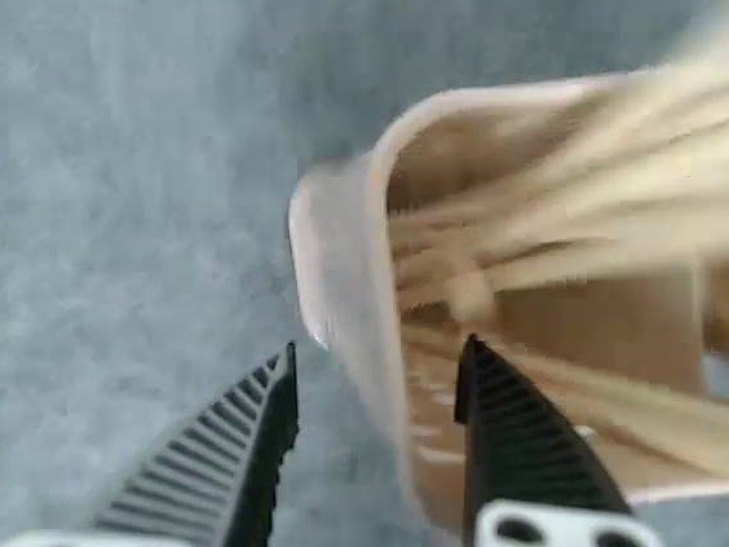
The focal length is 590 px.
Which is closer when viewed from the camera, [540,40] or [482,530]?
[482,530]

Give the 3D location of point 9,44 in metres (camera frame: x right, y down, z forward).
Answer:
(-0.123, -0.079, 0.198)

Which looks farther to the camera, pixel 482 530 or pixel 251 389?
pixel 251 389

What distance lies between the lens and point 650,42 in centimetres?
20.5

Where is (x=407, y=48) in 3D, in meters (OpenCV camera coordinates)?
(0.015, -0.078, 0.203)

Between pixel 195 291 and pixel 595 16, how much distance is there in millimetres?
173

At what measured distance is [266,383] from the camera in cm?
11.4

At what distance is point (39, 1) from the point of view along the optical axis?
19.4 cm

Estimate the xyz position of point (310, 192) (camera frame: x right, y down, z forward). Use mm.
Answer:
(-19, -29, 209)

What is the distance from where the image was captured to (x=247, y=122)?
20.9 centimetres

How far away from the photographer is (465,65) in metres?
0.20

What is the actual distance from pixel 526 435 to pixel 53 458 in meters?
0.21

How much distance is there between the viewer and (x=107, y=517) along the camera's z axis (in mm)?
80

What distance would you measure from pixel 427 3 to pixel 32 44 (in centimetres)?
13.6

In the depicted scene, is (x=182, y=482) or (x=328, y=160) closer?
(x=182, y=482)

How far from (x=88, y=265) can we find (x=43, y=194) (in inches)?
1.18

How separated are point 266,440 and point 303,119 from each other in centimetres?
13.8

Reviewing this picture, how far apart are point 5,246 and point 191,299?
2.79 inches

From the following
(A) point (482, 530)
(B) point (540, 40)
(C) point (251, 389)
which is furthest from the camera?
(B) point (540, 40)

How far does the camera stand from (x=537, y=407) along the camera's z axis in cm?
10.5

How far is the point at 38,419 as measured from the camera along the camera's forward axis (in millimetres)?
234

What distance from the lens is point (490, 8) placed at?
200 millimetres

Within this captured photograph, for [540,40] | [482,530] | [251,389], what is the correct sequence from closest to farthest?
[482,530]
[251,389]
[540,40]
